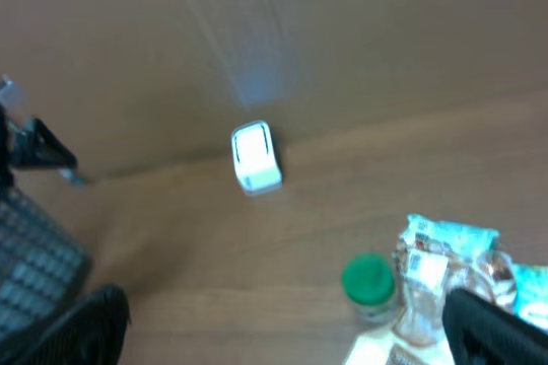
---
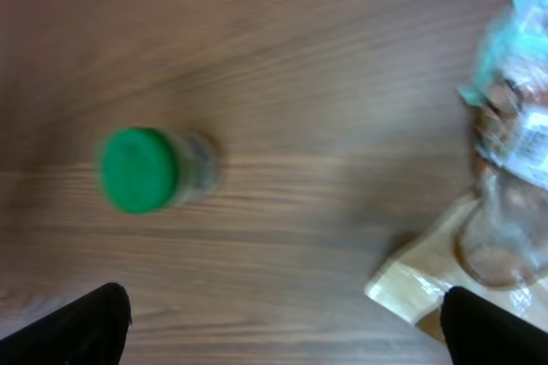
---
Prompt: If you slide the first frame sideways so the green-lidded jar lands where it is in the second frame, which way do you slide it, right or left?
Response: left

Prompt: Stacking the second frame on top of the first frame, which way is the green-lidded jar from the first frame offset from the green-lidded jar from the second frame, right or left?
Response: right

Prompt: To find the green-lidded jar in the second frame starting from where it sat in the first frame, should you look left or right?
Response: left

